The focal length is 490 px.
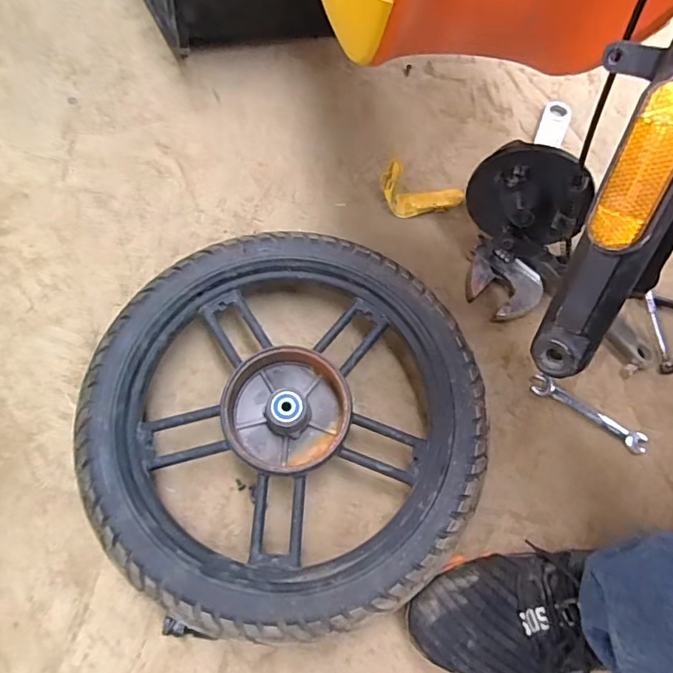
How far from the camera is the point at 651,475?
51.1 cm

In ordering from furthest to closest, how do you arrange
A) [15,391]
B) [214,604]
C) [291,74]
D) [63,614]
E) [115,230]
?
1. [291,74]
2. [115,230]
3. [15,391]
4. [63,614]
5. [214,604]

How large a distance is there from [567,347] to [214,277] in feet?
1.144

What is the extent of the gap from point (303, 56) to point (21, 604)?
2.448 ft

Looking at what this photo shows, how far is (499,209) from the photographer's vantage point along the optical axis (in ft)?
1.744

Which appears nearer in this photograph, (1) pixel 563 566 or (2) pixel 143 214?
(1) pixel 563 566

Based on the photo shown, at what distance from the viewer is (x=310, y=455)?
1.575 feet

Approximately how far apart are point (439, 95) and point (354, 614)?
2.156 feet

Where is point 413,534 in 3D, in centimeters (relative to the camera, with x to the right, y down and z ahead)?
(6.7, 17.1, 42.1)

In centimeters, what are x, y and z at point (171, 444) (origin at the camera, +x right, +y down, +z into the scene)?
(-16.8, 11.0, 49.4)

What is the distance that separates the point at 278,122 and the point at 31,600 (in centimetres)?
61.1

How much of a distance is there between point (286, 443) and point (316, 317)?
6.17 inches

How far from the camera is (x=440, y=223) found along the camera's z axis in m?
0.616

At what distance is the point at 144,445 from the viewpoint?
454mm

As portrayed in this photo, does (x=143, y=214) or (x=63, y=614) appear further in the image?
(x=143, y=214)

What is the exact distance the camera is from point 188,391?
52.5cm

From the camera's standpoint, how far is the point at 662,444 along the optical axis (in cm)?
52.4

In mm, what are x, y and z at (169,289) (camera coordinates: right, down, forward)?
(-167, -47, 487)

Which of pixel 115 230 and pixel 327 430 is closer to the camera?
pixel 327 430

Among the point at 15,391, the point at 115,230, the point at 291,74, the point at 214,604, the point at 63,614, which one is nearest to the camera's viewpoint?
the point at 214,604

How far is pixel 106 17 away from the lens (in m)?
0.735

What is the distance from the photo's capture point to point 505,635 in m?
0.398

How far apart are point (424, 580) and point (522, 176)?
0.391 metres
